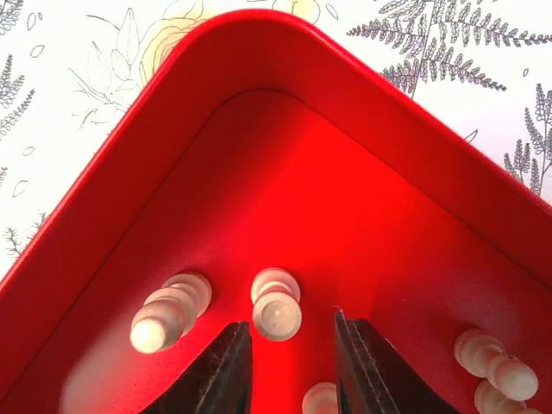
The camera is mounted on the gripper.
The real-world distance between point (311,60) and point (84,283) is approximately 98 millimeters.
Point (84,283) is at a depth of 122 millimeters.
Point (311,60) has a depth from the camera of 85 millimeters.
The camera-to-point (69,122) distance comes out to 131 millimeters.
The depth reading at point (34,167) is 131 millimeters.
